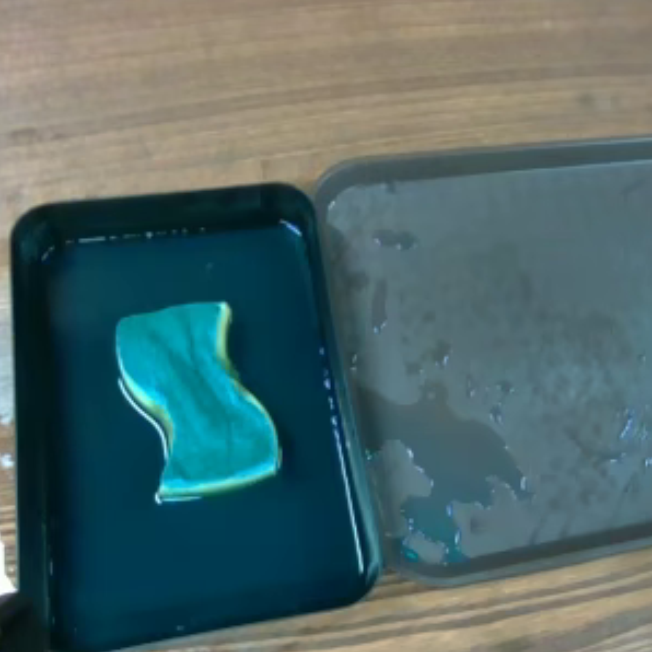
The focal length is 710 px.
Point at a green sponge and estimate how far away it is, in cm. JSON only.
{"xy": [178, 377], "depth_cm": 41.5}
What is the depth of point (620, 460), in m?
0.465
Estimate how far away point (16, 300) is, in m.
0.411
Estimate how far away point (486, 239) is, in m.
0.510
